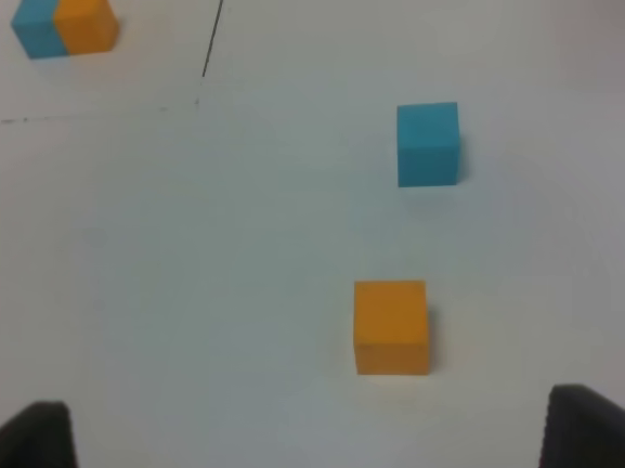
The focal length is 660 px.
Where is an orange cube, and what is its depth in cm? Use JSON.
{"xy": [87, 25], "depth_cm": 57.9}
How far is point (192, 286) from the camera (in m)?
0.430
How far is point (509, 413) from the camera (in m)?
0.356
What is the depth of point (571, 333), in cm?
38.0
